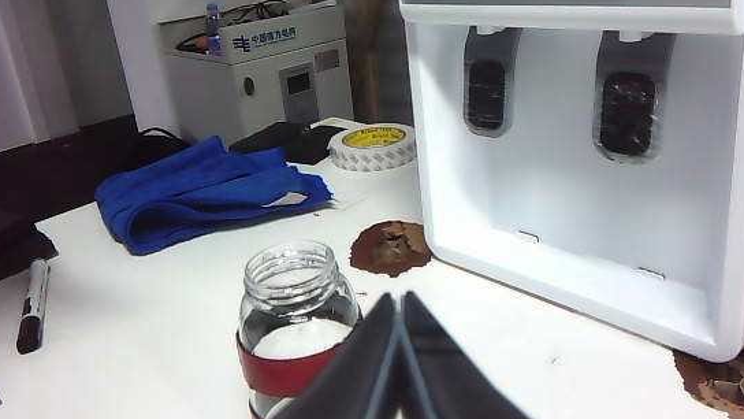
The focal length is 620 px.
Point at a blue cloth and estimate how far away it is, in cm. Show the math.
Position in the image: (200, 192)
Endpoints: (101, 216), (295, 165)
Apparent span = sqrt((295 - 101)^2 + (216 - 165)^2) = 201 px
Actual span ≈ 20.4 cm
Distance from the camera = focal length * actual span / apparent span = 620 * 20.4 / 201 = 62.9 cm
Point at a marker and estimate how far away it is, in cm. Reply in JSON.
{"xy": [32, 304], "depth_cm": 50.6}
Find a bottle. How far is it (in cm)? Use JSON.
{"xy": [296, 318], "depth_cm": 28.2}
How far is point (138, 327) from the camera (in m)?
0.479
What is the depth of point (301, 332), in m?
0.282
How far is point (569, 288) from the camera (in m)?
0.433
